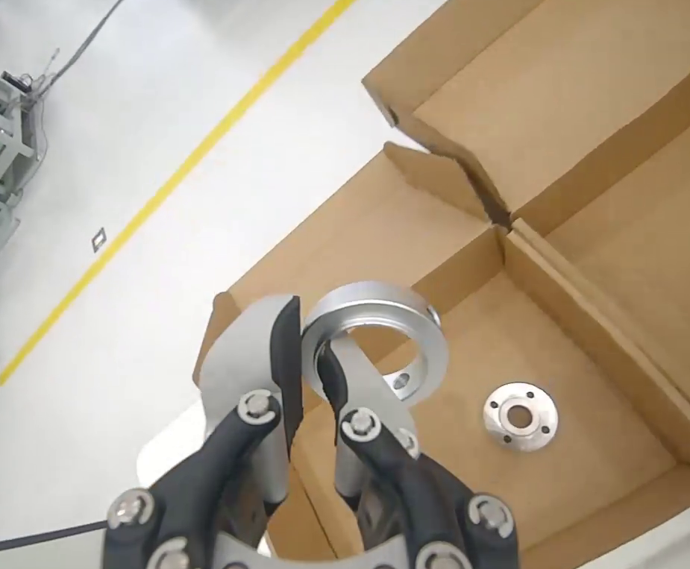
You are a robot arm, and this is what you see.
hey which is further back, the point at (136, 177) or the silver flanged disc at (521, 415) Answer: point at (136, 177)
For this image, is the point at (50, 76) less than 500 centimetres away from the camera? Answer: Yes.
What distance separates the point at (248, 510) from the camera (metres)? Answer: 0.075
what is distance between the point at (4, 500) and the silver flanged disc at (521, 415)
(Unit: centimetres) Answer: 285.4
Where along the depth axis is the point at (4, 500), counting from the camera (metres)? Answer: 1.713
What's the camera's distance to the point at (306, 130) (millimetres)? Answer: 1576
